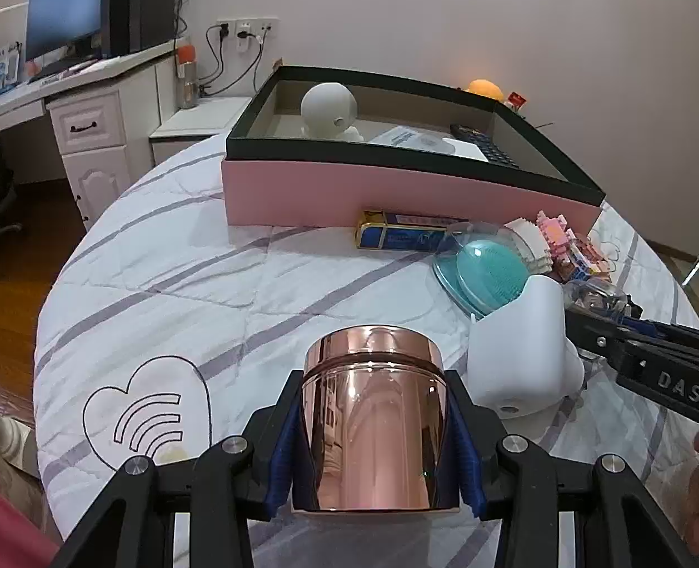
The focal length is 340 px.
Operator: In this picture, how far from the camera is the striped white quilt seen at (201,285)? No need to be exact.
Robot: approx. 17 cm
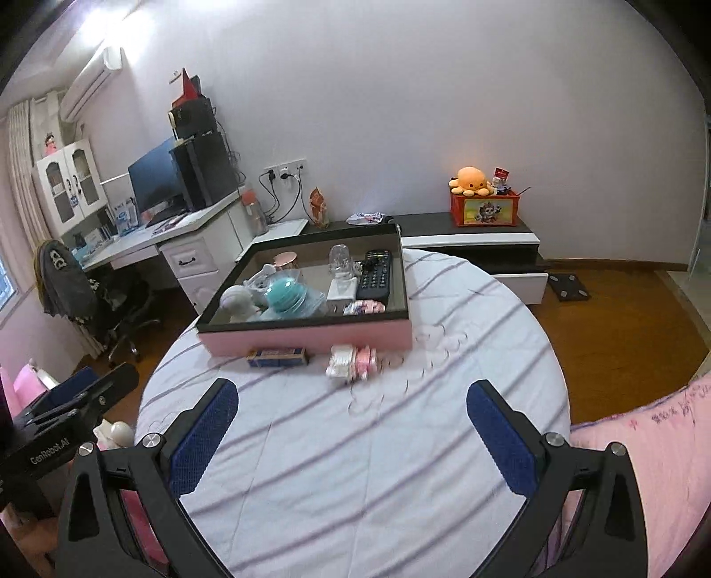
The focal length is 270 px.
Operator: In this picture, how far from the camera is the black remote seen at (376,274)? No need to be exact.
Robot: approx. 40 cm
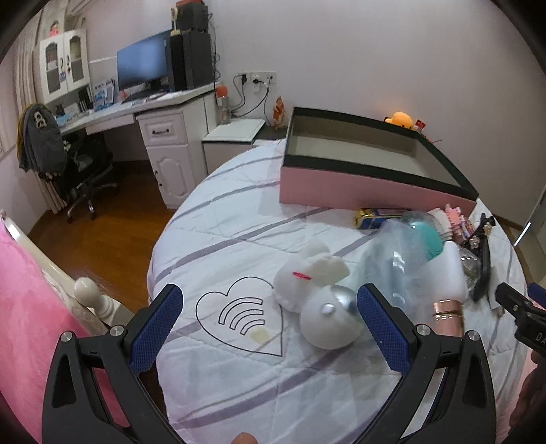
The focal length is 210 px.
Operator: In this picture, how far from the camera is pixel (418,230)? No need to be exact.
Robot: approx. 17 cm
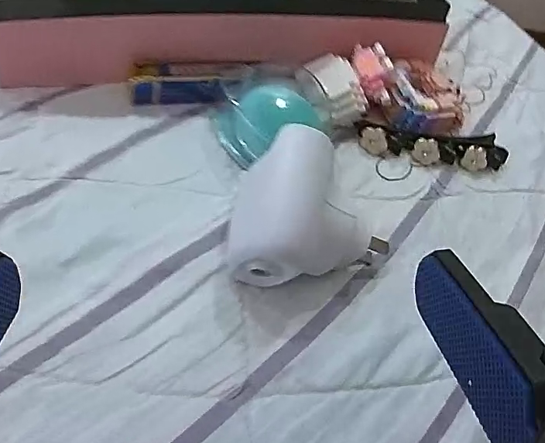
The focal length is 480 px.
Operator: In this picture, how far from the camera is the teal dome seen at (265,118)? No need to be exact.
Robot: approx. 23 cm
